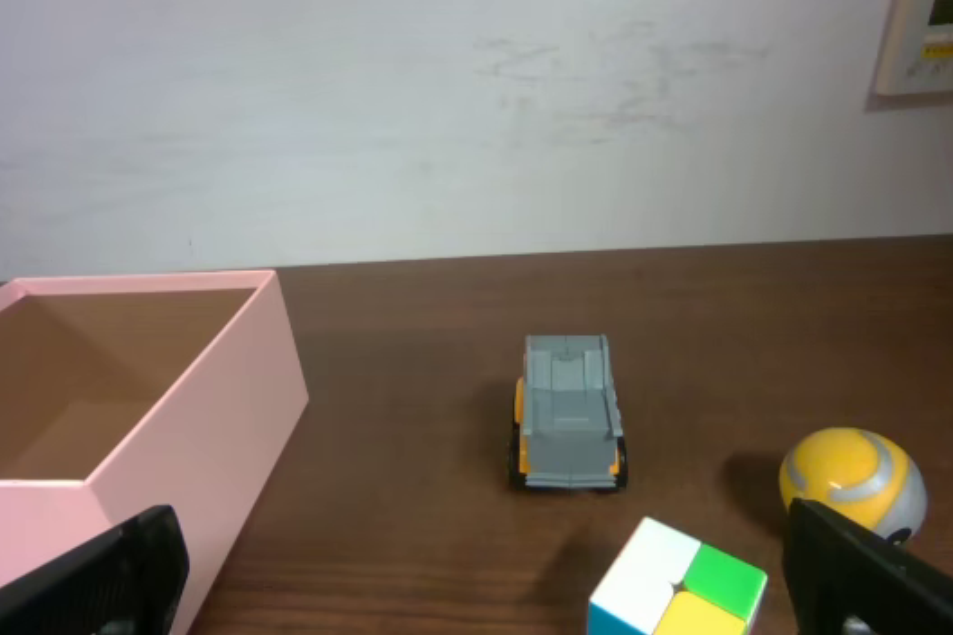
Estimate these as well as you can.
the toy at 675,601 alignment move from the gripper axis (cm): 7.6 right, then 11.0 down
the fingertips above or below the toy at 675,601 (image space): above
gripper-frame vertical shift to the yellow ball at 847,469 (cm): 9.8 down
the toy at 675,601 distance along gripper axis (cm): 8.0
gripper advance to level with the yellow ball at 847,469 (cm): 14.0
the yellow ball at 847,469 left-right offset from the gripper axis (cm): 17.0 right
